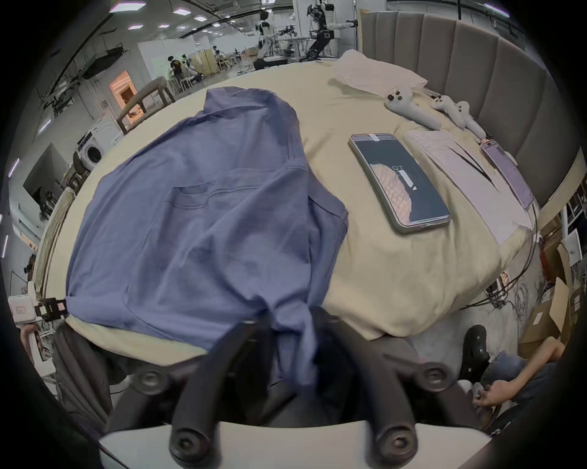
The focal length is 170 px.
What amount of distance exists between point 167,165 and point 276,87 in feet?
1.178

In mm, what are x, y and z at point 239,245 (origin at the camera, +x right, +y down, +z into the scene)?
(-40, 8, 122)

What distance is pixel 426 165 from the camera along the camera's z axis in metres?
0.170

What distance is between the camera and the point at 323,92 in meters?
0.311

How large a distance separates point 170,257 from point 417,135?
37.0 centimetres

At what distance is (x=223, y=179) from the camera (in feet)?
0.614

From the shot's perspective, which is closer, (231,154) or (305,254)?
(305,254)

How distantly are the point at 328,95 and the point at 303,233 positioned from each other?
363mm

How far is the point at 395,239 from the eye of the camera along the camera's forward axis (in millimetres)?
136

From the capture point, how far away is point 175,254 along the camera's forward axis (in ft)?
0.457

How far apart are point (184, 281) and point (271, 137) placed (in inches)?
8.61

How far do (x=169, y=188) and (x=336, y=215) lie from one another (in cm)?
23.5

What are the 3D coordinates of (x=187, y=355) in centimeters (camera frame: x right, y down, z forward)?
(-8.7, 9.8, 10.1)

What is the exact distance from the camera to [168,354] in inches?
4.14

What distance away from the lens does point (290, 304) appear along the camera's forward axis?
102mm

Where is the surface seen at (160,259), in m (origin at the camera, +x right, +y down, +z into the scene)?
(-0.129, 0.024, 0.136)

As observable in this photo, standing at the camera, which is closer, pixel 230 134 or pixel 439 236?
pixel 439 236

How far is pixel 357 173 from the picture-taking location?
6.93 inches

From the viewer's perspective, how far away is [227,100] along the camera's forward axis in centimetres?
31.9

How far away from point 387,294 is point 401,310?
0.061 ft

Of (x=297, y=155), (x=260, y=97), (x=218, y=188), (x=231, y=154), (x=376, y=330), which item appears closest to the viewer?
(x=376, y=330)

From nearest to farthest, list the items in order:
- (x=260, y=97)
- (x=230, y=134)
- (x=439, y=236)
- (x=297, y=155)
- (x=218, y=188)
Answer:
(x=439, y=236), (x=218, y=188), (x=297, y=155), (x=230, y=134), (x=260, y=97)
